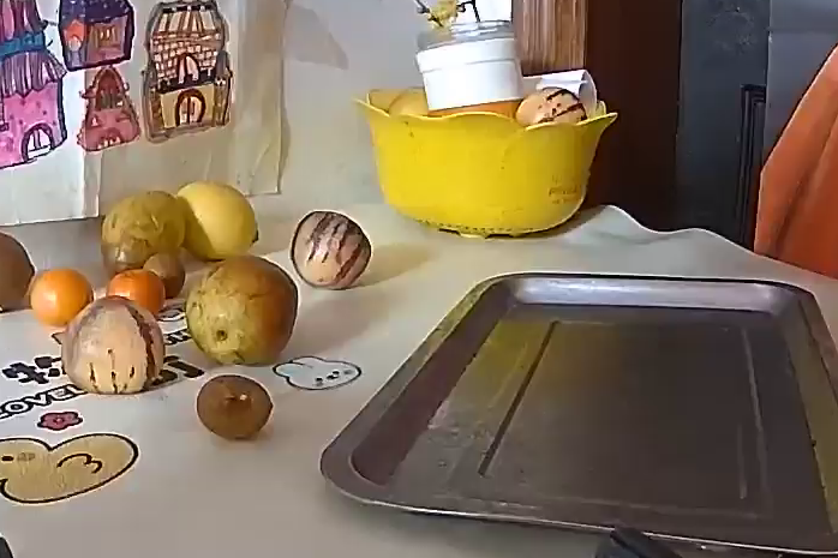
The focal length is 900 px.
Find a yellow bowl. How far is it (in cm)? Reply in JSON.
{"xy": [478, 173], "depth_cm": 63.6}
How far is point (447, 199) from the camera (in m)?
0.66
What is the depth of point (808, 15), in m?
0.76
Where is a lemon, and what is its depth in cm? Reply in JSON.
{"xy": [220, 220], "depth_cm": 60.1}
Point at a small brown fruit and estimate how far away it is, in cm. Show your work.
Position in the image: (234, 406)
Opposite edges: (197, 395), (269, 419)
Size in the image = √((269 - 197)² + (419 - 395)²) = 76 px
Physical size ≈ 3.0 cm
Depth = focal length × physical size / size in the image = 900 × 3.0 / 76 = 35.5 cm
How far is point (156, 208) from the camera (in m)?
0.57
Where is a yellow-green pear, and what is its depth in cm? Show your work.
Position in the image: (241, 307)
Opposite edges: (185, 310), (297, 310)
Size in the image = 297 - 185 = 112 px
Physical size ≈ 5.2 cm
Depth = focal length × physical size / size in the image = 900 × 5.2 / 112 = 41.8 cm
